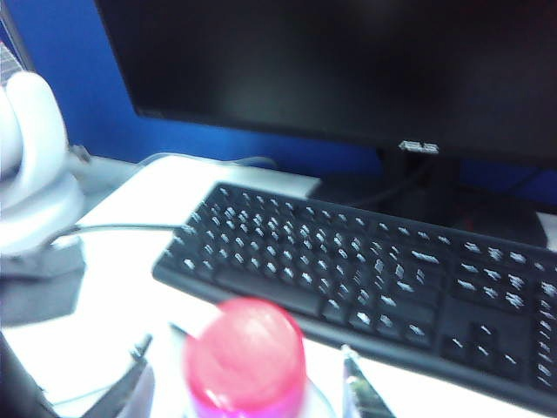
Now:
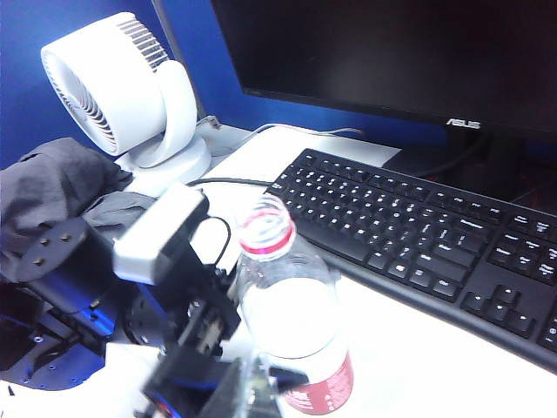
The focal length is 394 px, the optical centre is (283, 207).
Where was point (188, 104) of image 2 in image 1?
[54, 128]
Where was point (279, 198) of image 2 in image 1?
[194, 242]
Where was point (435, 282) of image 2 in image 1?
[404, 328]
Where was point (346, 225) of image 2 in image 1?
[286, 270]
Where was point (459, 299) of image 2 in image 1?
[436, 345]
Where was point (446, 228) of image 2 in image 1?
[399, 263]
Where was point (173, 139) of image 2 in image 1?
[33, 175]
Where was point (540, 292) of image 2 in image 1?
[515, 324]
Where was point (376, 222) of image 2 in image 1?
[320, 262]
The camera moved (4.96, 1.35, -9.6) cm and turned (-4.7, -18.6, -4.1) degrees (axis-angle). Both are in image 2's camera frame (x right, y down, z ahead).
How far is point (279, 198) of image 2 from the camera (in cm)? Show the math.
Match in image 1: (194, 242)
Lens distortion: small
With the camera's turn undone = (194, 242) rotated by (4.7, 18.6, 4.1) degrees = (322, 207)
Shift in x = 322 - 279 = 43 px
Pixels from centre = 322 - 283 = 39 px
Depth = (focal length × move right - pixels from centre × move ahead) / shift = (394 × 4.96 - 39 × (-9.6)) / 43 = (1954.24 - (-374.4)) / 43 = 2328.64 / 43 = 54.2 cm
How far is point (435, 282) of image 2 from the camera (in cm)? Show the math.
Match in image 1: (404, 328)
Lens distortion: small
With the camera's turn undone = (404, 328) rotated by (4.7, 18.6, 4.1) degrees = (550, 325)
Shift in x = 550 - 435 = 115 px
Pixels from centre = 550 - 283 = 267 px
Depth = (focal length × move right - pixels from centre × move ahead) / shift = (394 × 4.96 - 267 × (-9.6)) / 115 = (1954.24 - (-2563.2)) / 115 = 4517.44 / 115 = 39.3 cm
